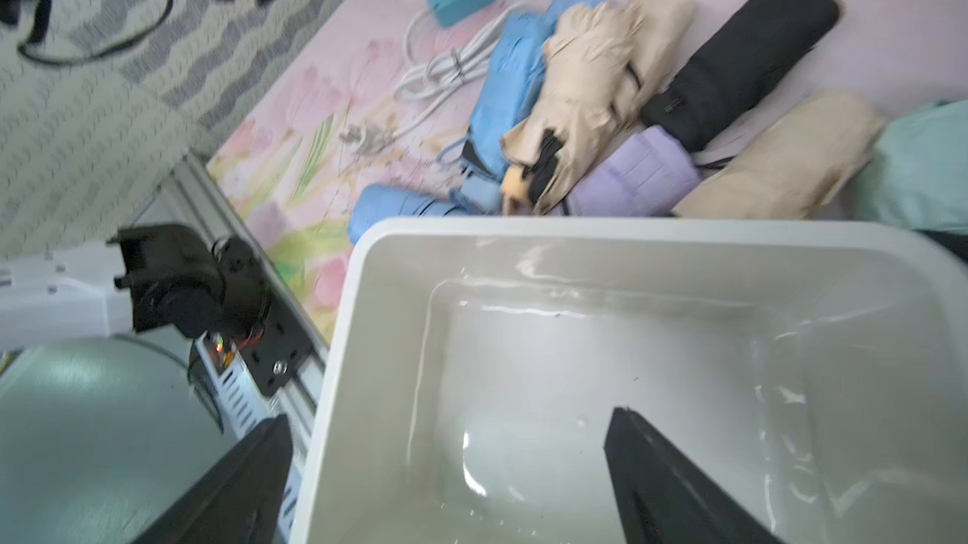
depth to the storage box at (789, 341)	27 centimetres
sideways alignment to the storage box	right: 25 centimetres
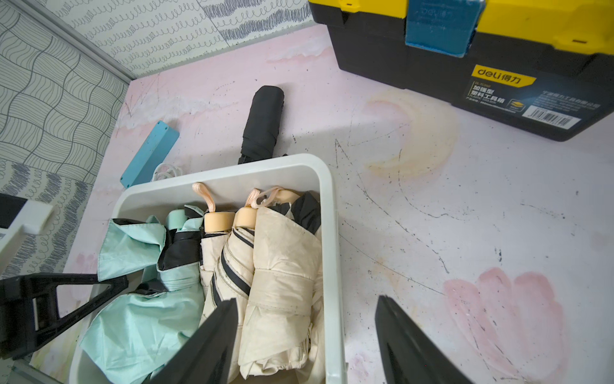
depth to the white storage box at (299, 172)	22 centimetres
